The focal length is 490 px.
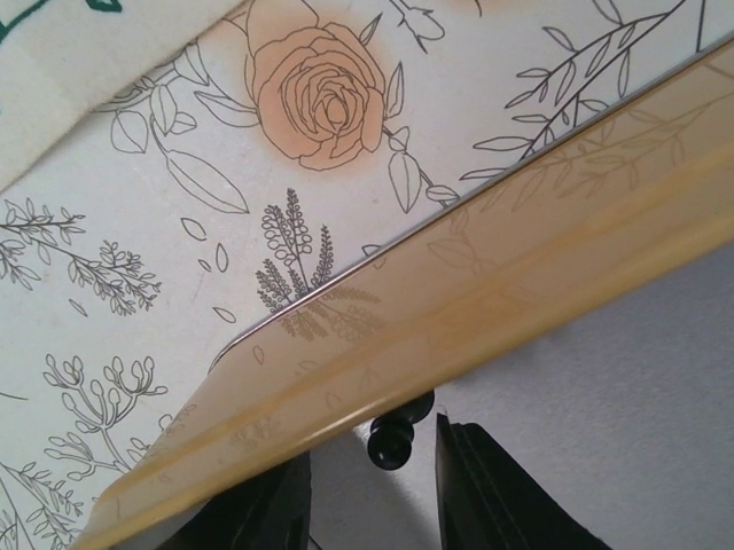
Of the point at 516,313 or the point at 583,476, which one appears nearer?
the point at 516,313

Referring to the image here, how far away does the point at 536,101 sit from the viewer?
8.9cm

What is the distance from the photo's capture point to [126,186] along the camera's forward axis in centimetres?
10.8

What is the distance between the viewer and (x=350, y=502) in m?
0.13

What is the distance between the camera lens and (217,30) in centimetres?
9.3

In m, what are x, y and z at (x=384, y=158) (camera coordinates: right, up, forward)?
(0.004, 0.023, 0.097)

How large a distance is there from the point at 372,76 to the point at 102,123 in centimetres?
5.8

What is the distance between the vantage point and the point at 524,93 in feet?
0.29

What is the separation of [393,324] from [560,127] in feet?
0.17

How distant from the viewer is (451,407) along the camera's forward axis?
112 millimetres

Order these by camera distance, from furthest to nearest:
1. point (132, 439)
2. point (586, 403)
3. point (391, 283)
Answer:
1. point (132, 439)
2. point (586, 403)
3. point (391, 283)

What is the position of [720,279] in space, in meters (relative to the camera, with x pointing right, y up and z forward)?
(0.067, -0.001, 0.092)

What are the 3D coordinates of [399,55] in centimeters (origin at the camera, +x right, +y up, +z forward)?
(0.6, 4.0, 9.0)

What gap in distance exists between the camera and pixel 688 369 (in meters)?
0.10

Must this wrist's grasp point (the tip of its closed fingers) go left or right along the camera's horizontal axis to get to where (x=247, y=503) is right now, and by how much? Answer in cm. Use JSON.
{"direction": "left", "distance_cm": 1.9}

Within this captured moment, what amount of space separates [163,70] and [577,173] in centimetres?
8.0

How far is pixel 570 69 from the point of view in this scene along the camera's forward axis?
8.6 cm

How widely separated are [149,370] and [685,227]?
122mm

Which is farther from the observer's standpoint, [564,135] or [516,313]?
[564,135]

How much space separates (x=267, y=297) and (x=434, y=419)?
0.05 m

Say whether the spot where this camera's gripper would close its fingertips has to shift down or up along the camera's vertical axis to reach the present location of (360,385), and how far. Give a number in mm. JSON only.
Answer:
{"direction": "up", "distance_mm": 22}

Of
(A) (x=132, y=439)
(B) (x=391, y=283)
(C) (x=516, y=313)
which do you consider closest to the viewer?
(C) (x=516, y=313)

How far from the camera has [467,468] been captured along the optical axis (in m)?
0.07

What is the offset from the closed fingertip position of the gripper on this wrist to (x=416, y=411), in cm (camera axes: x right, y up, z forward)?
(0.7, 0.7, 0.6)

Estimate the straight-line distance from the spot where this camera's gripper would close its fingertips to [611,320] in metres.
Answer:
0.05

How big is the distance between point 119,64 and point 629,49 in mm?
94

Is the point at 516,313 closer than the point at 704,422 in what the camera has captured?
Yes
